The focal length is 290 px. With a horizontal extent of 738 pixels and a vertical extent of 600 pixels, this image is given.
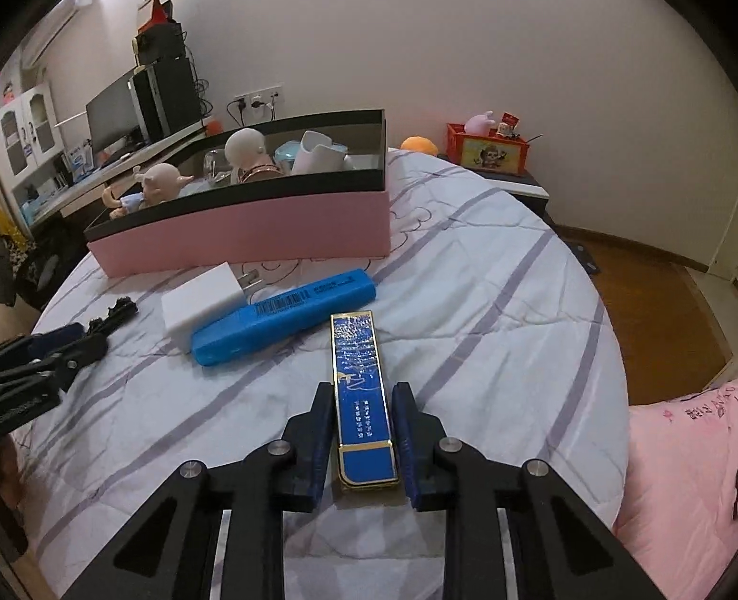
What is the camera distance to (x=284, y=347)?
14.2 cm

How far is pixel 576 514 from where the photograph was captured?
1.66 inches

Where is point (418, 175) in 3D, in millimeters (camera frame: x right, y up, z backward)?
(51, 128, -278)

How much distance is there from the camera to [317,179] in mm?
155

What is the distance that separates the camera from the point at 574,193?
126.1 centimetres

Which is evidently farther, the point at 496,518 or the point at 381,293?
the point at 381,293

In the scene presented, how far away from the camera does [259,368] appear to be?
0.437 ft

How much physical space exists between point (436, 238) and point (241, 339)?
0.140 m

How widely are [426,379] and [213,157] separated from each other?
31.1 centimetres

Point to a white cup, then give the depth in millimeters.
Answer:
[319, 156], 205 millimeters

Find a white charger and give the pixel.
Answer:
(204, 299)

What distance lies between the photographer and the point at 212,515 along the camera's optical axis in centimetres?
5.3

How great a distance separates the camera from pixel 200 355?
5.11 inches

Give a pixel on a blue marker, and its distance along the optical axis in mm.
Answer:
(282, 316), 140 mm

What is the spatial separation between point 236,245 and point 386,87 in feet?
4.102

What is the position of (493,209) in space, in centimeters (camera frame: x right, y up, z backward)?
(10.5, 7.7, -22.4)

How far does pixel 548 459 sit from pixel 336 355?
0.102 meters

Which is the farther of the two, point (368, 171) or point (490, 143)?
point (490, 143)

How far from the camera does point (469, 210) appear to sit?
0.729 ft

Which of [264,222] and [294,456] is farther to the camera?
[264,222]
